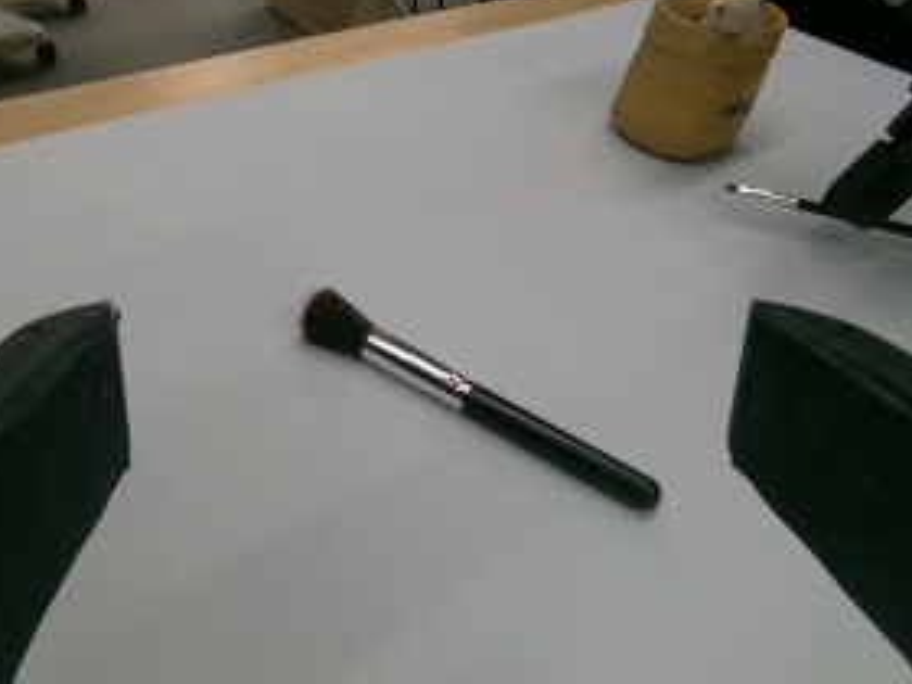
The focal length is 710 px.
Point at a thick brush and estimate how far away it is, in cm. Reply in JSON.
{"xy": [470, 395], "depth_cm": 26.5}
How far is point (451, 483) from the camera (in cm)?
24.7
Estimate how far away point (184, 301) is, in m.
0.309
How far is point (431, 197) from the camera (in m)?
0.379
